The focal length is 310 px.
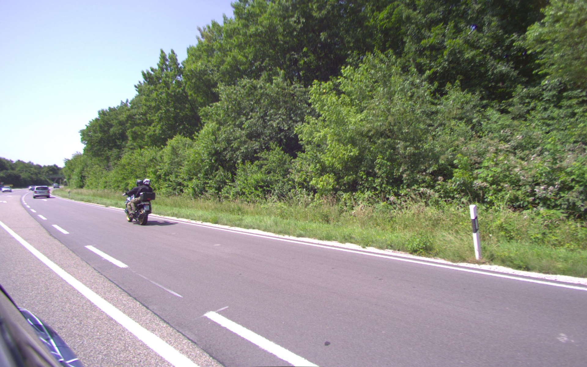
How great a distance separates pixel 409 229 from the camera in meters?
8.26

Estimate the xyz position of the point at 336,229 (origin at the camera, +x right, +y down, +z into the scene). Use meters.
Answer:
(1.47, 1.41, 9.42)

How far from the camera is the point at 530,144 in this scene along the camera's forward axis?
34.0ft

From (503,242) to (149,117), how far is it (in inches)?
1593

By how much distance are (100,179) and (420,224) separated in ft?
170

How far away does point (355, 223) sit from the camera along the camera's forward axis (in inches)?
376

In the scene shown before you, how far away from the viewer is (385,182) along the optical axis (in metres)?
11.4

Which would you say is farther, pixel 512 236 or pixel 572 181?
pixel 572 181

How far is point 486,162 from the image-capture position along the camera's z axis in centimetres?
970

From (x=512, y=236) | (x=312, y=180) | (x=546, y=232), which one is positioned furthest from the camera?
(x=312, y=180)

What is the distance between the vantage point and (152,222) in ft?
34.4

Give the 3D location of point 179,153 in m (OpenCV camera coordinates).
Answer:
(-9.23, -2.34, 25.57)

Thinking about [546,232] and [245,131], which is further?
[245,131]

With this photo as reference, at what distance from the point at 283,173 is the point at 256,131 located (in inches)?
210

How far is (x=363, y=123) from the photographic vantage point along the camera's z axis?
11.0 m

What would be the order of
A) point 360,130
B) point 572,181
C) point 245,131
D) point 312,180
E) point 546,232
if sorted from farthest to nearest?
point 245,131
point 312,180
point 360,130
point 572,181
point 546,232

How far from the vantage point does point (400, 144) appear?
11.0 meters

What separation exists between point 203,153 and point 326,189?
11.1 m

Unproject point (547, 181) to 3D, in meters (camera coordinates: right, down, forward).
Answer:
(6.85, -0.02, 8.09)

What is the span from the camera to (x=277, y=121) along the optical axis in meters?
18.4

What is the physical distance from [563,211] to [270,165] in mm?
14504

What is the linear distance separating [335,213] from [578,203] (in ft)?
20.8

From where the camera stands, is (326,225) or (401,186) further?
(401,186)
